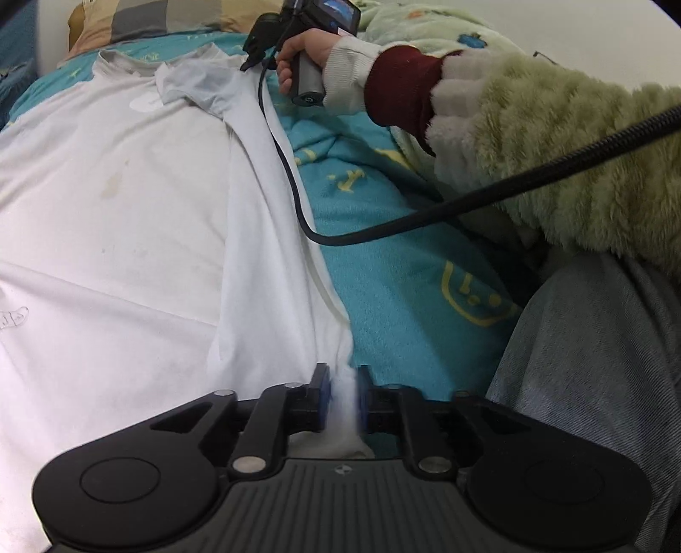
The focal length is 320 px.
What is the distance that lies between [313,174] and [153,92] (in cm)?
29.6

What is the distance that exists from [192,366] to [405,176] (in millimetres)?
296

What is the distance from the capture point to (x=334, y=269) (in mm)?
224

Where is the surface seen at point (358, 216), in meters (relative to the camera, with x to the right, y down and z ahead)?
(0.012, -0.066, 0.257)

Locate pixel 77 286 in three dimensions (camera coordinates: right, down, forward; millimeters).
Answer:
(-169, -6, 149)

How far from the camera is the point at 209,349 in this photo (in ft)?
0.515

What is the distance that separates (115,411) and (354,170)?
279mm

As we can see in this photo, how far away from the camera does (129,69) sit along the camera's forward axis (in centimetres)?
32.4

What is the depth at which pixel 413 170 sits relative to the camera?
0.373 m

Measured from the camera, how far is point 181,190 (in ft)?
0.705

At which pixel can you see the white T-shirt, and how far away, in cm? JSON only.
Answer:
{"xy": [127, 204], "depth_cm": 19.3}

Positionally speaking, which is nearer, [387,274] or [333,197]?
[387,274]

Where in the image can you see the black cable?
(297, 199)

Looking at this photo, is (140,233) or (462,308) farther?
(462,308)

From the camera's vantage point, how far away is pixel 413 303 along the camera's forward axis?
222 millimetres

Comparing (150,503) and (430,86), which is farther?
(430,86)

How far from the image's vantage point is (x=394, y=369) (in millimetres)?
193

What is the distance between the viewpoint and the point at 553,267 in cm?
26.3

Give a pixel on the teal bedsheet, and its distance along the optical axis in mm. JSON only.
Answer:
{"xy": [408, 272], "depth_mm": 236}

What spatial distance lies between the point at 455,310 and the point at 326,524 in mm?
211
